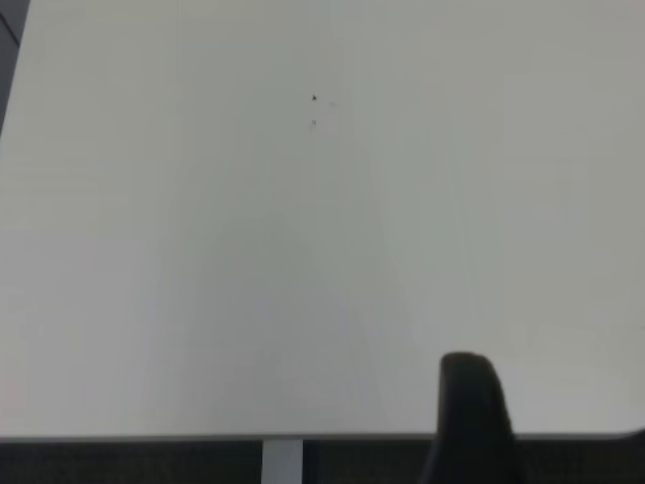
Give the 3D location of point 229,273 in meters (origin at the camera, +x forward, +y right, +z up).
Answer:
(0.517, -0.060, -0.020)

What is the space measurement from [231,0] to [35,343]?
0.291 m

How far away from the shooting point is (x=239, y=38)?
0.598m

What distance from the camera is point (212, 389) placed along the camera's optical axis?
0.486 m

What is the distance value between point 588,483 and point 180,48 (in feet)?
3.053

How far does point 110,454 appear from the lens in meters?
1.277

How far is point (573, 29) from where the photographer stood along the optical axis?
58.0 centimetres

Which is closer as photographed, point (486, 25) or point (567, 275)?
point (567, 275)

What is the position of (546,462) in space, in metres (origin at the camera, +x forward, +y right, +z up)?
(1.213, 0.338, -0.334)

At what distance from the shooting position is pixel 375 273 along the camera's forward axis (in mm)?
510

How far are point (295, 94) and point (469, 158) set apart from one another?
5.23 inches

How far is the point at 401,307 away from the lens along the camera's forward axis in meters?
0.499

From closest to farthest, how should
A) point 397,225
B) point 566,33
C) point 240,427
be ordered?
point 240,427
point 397,225
point 566,33

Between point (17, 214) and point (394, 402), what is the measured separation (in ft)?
0.924

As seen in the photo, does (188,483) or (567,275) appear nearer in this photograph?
(567,275)

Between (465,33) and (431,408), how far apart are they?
28.1cm

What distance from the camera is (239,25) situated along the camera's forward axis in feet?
1.979

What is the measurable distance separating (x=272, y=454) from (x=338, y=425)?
2.618 feet

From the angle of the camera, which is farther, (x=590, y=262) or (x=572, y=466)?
(x=572, y=466)

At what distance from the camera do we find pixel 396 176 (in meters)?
0.539

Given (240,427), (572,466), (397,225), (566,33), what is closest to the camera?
(240,427)

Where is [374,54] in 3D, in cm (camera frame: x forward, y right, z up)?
(58.4, 3.8, 13.8)

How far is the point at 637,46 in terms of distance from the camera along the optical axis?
0.571 m
